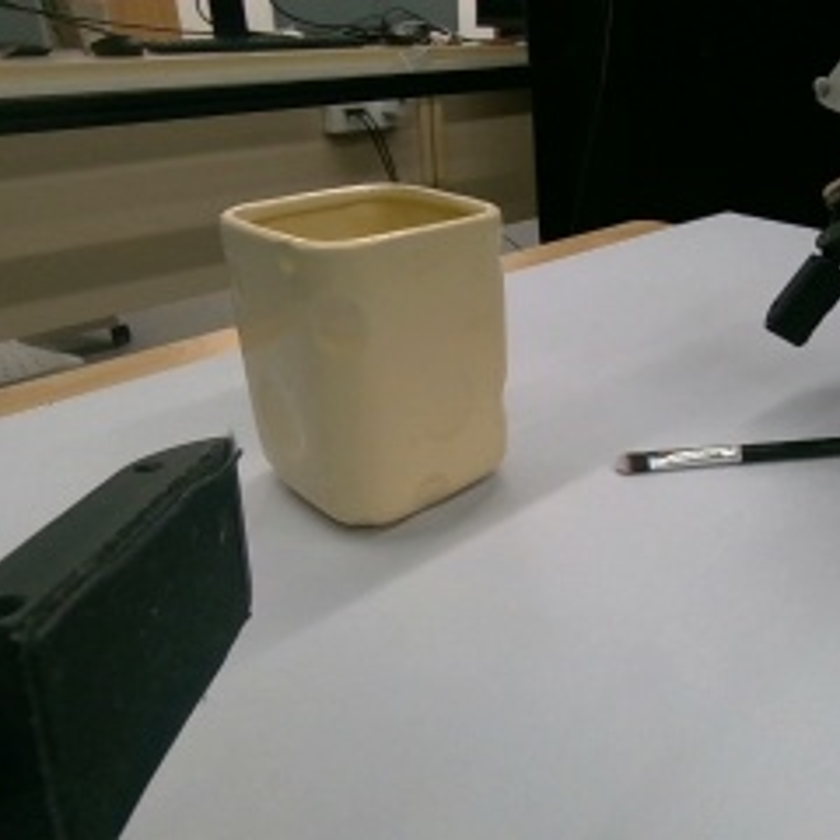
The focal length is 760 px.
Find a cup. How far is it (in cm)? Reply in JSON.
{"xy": [369, 351], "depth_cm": 25.0}
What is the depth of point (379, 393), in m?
0.26
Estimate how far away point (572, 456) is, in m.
0.34
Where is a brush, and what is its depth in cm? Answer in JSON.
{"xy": [789, 453], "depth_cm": 33.1}
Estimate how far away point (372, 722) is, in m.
0.21
